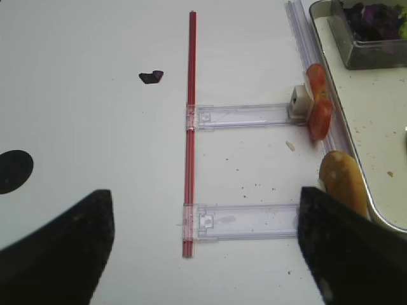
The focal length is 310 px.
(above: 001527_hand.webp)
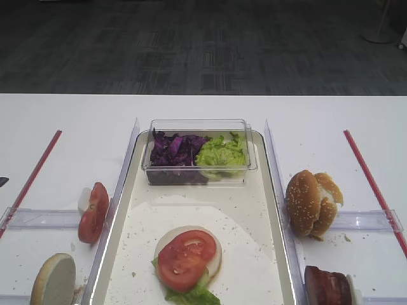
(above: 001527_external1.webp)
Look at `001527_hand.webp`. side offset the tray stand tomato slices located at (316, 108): right by 0.127m
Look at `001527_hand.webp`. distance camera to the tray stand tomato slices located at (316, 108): 0.349m
